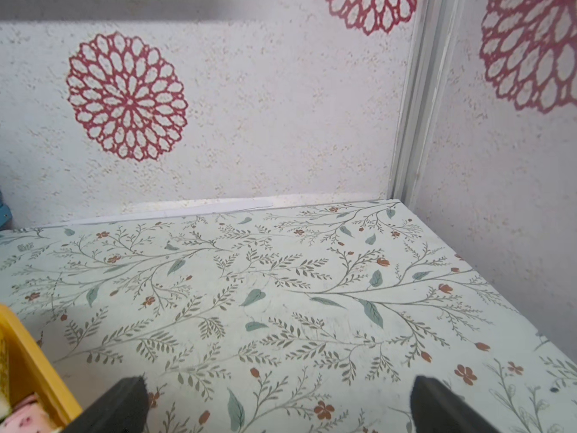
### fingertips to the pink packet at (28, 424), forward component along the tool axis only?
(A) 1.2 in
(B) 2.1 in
(B) 2.1 in

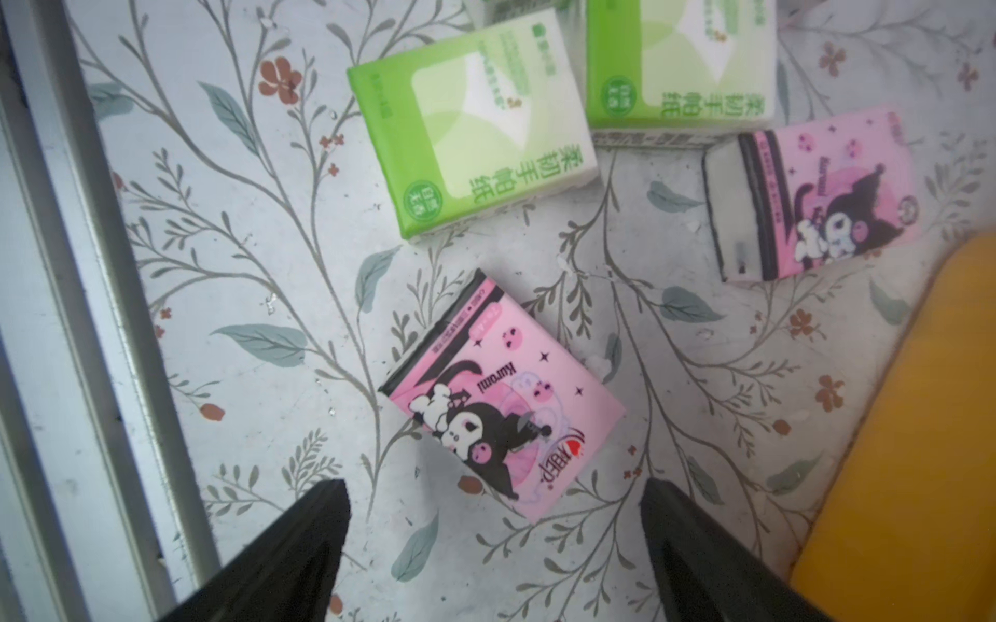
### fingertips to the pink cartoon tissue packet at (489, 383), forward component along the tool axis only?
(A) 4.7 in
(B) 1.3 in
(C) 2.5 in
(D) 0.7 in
(B) 1.3 in

